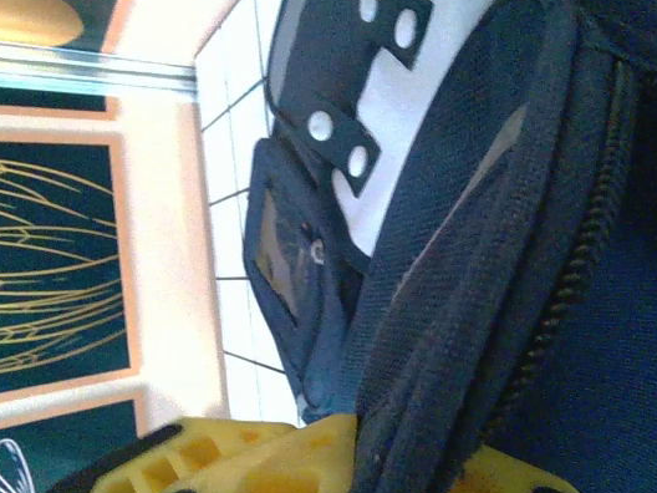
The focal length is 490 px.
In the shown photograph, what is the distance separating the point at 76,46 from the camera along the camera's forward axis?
625 mm

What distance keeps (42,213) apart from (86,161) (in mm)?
88

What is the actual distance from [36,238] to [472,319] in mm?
693

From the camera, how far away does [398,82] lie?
0.204 m

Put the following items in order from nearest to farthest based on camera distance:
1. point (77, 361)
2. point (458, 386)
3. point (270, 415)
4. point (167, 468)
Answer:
point (458, 386), point (167, 468), point (270, 415), point (77, 361)

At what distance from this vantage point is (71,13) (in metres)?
0.544

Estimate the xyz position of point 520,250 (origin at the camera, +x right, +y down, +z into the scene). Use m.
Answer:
(0.025, 0.001, 0.062)

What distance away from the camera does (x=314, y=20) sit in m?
0.267

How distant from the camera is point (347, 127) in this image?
0.772 ft

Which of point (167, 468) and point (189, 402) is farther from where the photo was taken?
point (189, 402)

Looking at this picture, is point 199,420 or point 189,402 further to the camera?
point 189,402

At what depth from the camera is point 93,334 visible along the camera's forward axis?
0.663 metres

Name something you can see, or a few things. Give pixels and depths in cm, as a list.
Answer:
- zipper (575, 288): 6.0 cm

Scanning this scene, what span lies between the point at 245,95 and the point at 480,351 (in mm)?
525

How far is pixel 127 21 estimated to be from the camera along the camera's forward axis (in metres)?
0.570

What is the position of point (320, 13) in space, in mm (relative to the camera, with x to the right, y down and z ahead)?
(-4, -123, 262)

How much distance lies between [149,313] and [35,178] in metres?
0.225

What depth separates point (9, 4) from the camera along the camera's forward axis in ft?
1.704
